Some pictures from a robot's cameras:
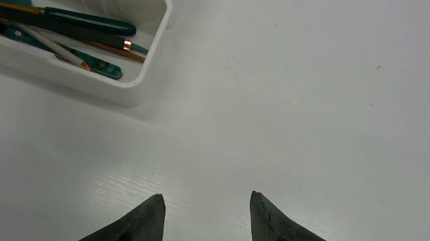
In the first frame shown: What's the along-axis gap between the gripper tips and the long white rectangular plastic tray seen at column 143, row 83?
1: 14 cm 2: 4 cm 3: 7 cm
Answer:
1
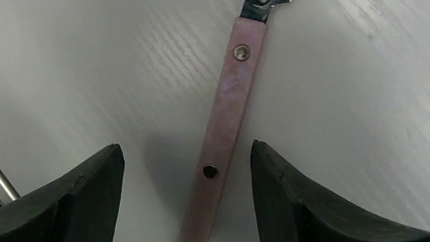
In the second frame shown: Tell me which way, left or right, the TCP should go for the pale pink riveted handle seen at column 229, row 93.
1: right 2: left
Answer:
1
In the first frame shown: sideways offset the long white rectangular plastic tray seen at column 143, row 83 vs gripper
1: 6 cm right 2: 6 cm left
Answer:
2
